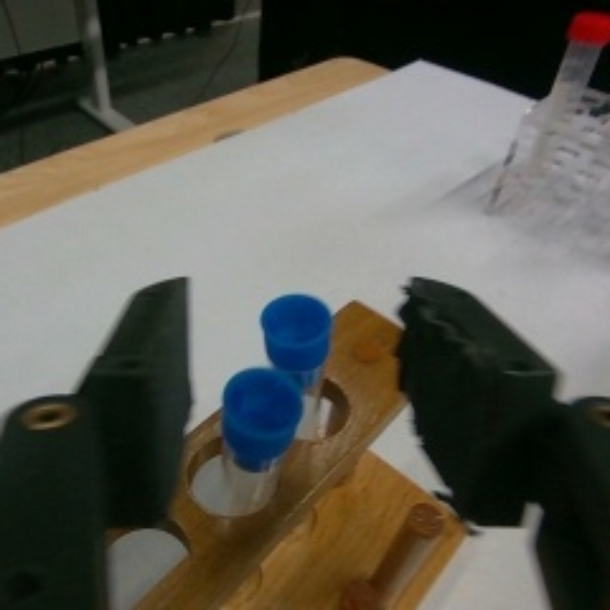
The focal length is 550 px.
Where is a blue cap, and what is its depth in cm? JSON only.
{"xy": [263, 400], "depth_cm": 10.2}
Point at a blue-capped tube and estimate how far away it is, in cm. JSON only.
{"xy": [296, 318], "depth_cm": 12.7}
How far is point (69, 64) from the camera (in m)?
2.120
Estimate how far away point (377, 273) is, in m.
0.331
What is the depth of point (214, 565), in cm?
12.2
